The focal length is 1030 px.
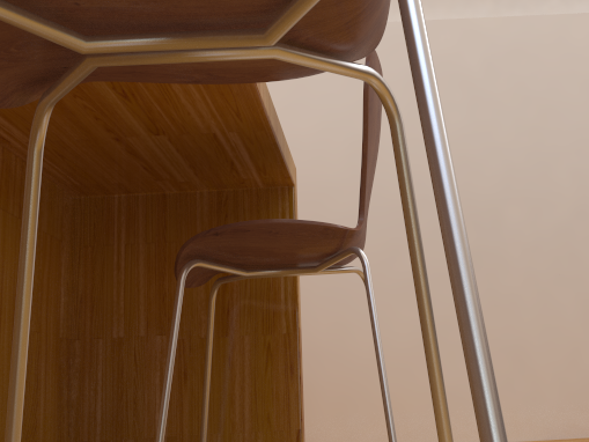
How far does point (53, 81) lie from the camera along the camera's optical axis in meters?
0.83

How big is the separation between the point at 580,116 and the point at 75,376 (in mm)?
1589

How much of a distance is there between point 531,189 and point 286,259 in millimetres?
1310

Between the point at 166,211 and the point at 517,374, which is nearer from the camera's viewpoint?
the point at 166,211

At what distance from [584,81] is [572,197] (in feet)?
1.14

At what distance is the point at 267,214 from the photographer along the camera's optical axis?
2.11 meters

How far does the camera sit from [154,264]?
211 cm

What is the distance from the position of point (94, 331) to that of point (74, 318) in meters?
0.05

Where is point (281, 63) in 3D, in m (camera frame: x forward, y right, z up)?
(0.77, -0.01, 0.12)

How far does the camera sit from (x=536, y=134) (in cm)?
287

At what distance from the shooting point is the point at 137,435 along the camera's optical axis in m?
2.05

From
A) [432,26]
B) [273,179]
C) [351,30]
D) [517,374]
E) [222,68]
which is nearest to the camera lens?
[351,30]

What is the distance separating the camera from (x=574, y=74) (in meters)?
2.90

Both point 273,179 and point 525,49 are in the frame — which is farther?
point 525,49

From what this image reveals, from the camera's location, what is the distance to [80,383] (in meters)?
2.08

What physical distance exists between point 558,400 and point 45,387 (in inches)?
55.7

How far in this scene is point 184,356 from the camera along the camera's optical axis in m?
2.07

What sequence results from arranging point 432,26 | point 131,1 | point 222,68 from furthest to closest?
point 432,26 → point 222,68 → point 131,1

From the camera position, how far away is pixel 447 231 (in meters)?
0.48

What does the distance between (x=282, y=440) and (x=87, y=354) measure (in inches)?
16.6

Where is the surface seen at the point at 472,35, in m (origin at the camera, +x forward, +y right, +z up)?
(2.94, 0.52, 0.54)

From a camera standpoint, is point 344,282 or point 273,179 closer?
point 273,179

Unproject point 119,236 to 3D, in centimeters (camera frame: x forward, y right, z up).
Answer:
(213, -35, -3)
